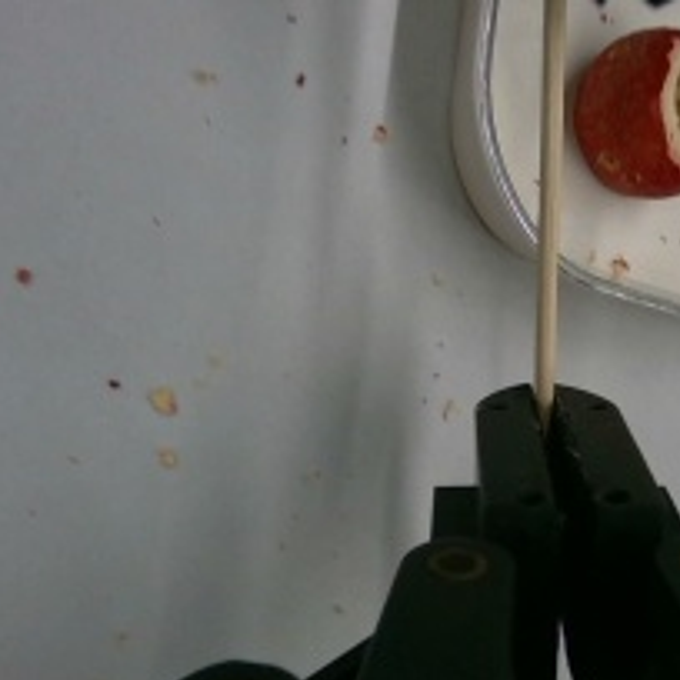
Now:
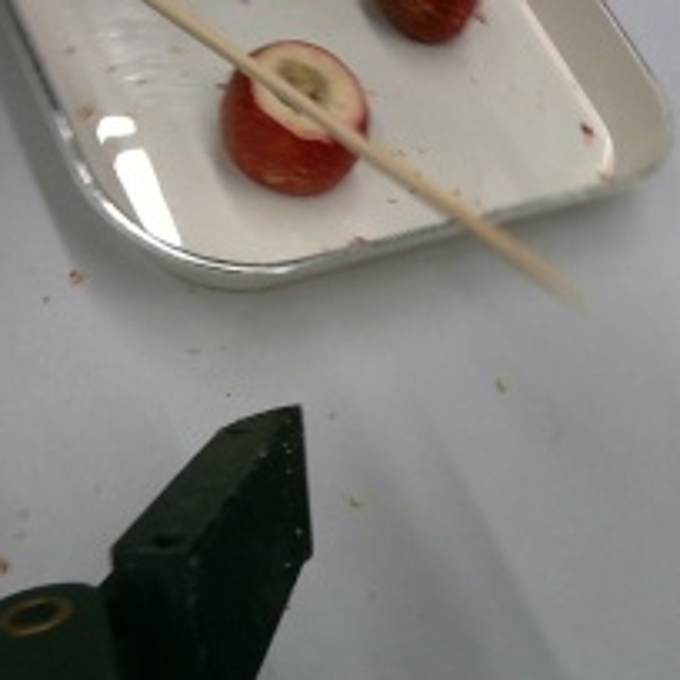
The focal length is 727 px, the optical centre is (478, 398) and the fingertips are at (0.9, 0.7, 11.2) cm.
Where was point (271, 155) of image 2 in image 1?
[629, 147]
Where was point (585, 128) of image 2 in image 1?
out of view
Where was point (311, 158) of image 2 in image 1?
[658, 175]
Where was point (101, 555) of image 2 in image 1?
[259, 443]
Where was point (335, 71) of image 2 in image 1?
out of view
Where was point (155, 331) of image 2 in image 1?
[416, 238]
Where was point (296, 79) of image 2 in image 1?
out of view
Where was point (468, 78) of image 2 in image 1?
out of view
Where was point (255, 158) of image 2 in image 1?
[608, 134]
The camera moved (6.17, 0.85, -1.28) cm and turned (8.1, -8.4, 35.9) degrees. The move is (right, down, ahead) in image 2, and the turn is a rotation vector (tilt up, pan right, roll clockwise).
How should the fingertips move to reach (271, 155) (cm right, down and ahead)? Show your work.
Match in image 1: (629, 147)
Lens distortion: small
With the camera's turn undone = (629, 147) rotated by (-8.1, 8.4, -35.9) degrees = (583, 176)
Disparity in x = 583 - 271 = 312 px
Pixels from centre = 583 - 478 = 105 px
Depth = (focal length * move right - pixels from centre * move ahead) / disparity = (727 * 6.17 - 105 * (-1.28)) / 312 = (4485.59 - (-134.4)) / 312 = 4619.99 / 312 = 14.8 cm
Right of the camera = (x - centre x) * depth / focal length = (271 - 478) * 14.8 / 727 = -4.2 cm
Down from the camera = (y - centre y) * depth / focal length = (155 - 398) * 14.8 / 727 = -4.9 cm
Offset = (right, down, depth) - fingertips = (-4.2, -4.9, 14.8) - (0.9, 0.7, 11.2) = (-5.1, -5.6, 3.6) cm
If I closed now, would that point be between the fingertips? no
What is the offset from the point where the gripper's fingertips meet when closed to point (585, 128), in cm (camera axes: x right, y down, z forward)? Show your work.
Match in image 1: out of view, so can't triangulate
Depth by eye ≈ 20.7 cm
Right of the camera = (x - centre x) * depth / focal length = (585 - 478) * 20.7 / 727 = 3.0 cm
Down from the camera = (y - centre y) * depth / focal length = (128 - 398) * 20.7 / 727 = -7.7 cm
Offset = (right, down, depth) - fingertips = (3.0, -7.7, 20.7) - (0.9, 0.7, 11.2) = (2.1, -8.4, 9.5) cm
If I closed now, would that point be between the fingertips? no
